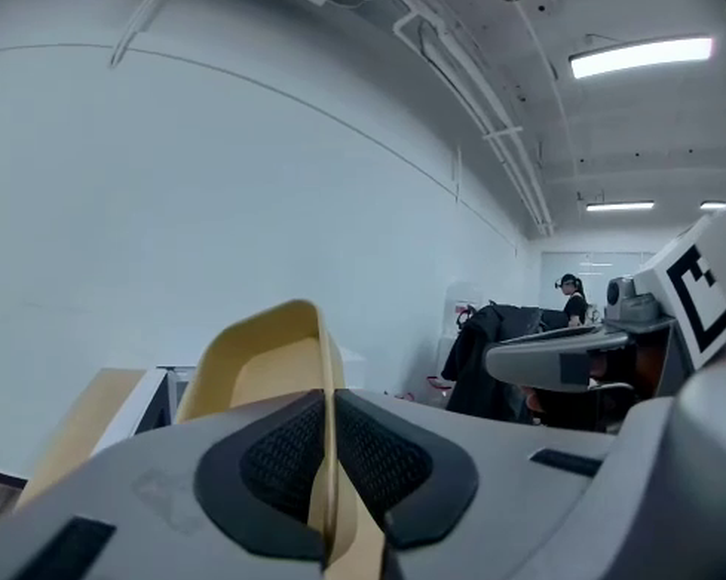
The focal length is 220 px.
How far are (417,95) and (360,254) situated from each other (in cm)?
157.7

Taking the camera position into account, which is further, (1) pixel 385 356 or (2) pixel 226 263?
(1) pixel 385 356

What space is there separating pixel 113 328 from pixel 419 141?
2150 millimetres

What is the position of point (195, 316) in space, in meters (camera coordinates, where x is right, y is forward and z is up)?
(-0.624, 0.695, -0.108)

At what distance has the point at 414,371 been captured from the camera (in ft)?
5.685

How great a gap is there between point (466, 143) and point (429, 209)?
51.61 inches

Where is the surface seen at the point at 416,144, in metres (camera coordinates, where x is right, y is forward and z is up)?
(0.442, 1.541, 1.100)

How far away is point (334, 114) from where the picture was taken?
1.037 m

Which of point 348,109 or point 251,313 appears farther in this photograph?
point 348,109

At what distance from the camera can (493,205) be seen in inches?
107.63

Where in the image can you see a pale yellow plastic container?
(260, 364)

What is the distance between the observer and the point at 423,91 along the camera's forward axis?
1619 millimetres

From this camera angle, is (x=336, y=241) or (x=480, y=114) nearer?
(x=336, y=241)

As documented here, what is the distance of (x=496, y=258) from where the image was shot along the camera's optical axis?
2.870 metres

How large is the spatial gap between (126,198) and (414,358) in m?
1.917

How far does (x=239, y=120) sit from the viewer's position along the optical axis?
71.3 centimetres

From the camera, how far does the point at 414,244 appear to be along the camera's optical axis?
61.98 inches

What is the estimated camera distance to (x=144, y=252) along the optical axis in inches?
21.55
